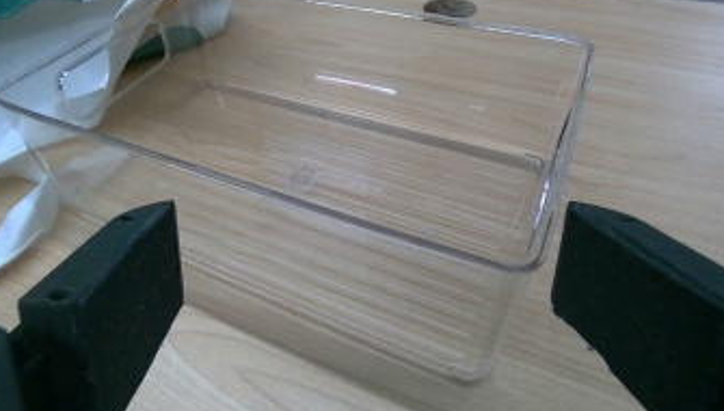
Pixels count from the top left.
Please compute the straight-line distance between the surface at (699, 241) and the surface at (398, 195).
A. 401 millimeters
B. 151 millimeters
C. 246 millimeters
B.
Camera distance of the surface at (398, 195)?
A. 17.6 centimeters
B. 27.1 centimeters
B.
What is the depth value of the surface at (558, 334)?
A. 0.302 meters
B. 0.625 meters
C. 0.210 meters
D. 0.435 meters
C.
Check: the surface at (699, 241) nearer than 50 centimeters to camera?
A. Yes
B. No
A.
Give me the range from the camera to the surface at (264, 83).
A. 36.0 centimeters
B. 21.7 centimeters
A.
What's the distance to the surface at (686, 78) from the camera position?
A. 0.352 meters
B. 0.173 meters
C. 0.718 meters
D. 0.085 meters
A.
